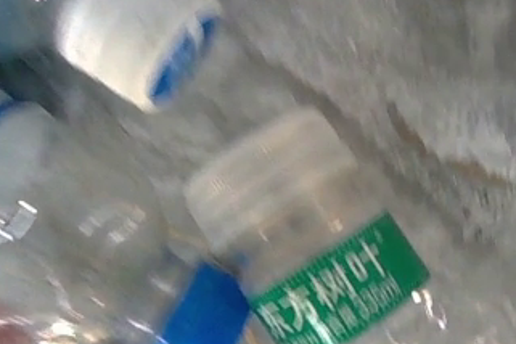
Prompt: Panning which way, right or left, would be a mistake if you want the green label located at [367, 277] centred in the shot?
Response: left

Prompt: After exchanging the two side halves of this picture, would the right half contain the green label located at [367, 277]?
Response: no

